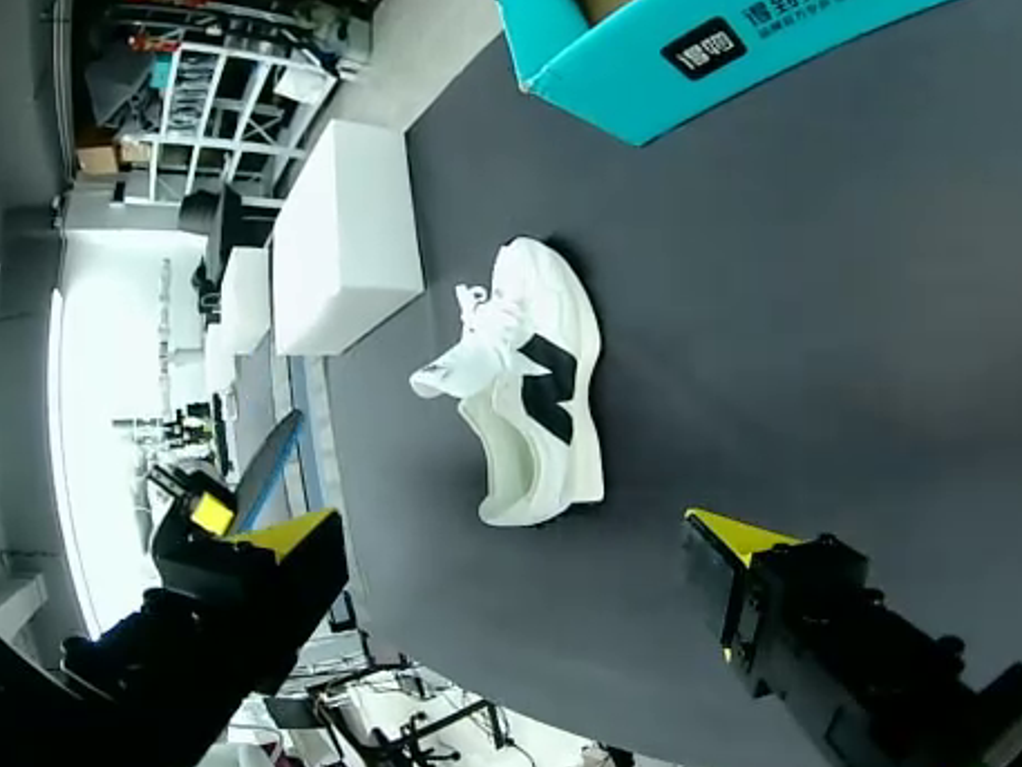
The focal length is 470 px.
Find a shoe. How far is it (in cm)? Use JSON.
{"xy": [517, 367], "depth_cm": 43.0}
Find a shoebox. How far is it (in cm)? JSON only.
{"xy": [607, 59], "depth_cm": 29.1}
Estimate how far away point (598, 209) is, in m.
0.461
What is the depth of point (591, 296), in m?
0.471
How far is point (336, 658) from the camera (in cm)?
184.7
